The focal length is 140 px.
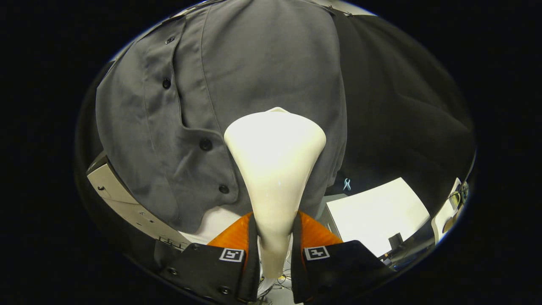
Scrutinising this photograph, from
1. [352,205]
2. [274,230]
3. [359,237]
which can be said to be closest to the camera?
[274,230]

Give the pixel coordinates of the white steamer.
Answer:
[274, 169]

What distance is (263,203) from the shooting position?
115 mm

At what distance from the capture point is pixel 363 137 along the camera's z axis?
35.03 inches

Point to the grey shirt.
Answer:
[262,72]

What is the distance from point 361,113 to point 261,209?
1.028 m

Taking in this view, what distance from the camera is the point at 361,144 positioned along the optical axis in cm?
92.1

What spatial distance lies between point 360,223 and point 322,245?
60.6 cm

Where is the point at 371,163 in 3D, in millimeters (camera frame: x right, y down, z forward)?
(819, 91, 947)

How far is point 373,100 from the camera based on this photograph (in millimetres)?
713

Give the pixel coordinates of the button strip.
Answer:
(186, 114)

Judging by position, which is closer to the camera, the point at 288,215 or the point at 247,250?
the point at 247,250

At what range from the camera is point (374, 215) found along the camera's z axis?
0.462 meters

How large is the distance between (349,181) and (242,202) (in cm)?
122.0

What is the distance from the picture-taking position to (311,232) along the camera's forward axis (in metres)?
0.088

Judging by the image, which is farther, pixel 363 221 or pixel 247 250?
pixel 363 221

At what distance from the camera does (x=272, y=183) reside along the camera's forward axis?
118mm

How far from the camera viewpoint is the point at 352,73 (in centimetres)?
66.3

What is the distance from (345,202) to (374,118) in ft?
2.380

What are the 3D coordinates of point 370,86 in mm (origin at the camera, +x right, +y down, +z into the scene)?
(683, -551, 664)
